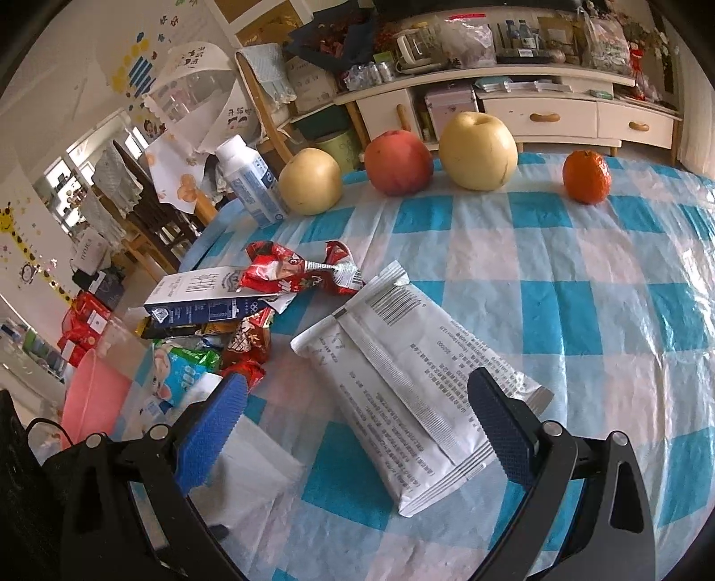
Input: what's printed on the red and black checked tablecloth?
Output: The checks are blue and white, not red and black
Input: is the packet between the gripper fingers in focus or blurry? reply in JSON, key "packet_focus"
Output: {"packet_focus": "in focus"}
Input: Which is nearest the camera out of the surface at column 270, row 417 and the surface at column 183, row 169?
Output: the surface at column 270, row 417
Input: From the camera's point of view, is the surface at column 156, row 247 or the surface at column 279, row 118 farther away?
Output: the surface at column 156, row 247
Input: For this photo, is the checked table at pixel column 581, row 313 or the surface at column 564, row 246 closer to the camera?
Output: the checked table at pixel column 581, row 313
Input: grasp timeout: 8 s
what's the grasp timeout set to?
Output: 8 s
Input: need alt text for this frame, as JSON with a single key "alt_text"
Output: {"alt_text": "Gripper camera view of a tabletop with fruit, wrapped packets and a white bottle in a cluttered room"}
